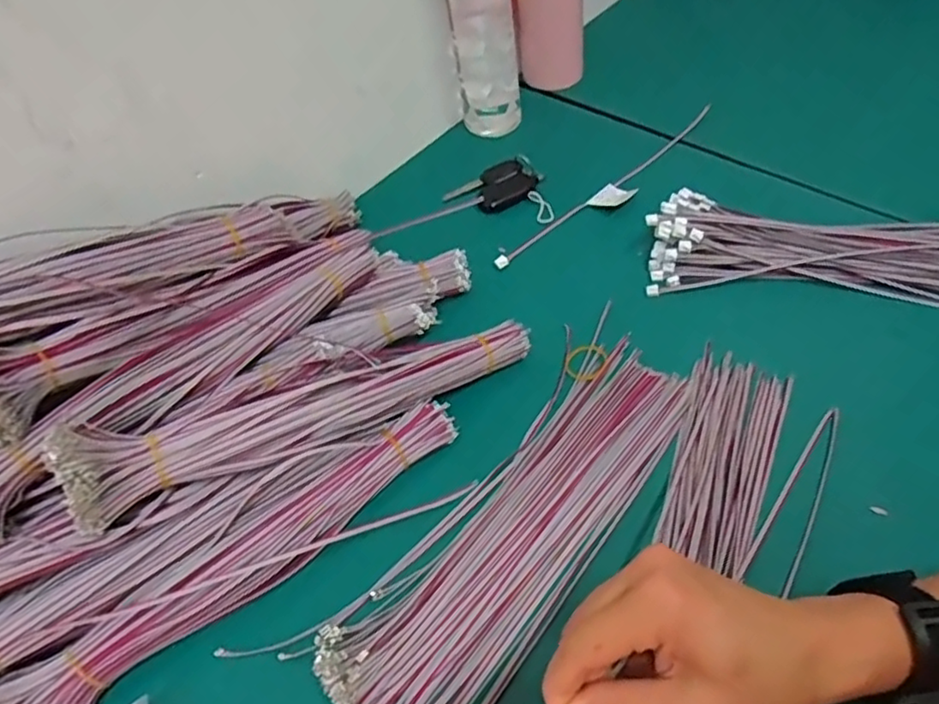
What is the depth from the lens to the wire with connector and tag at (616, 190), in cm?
59.4
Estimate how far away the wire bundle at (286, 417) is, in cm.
41.0
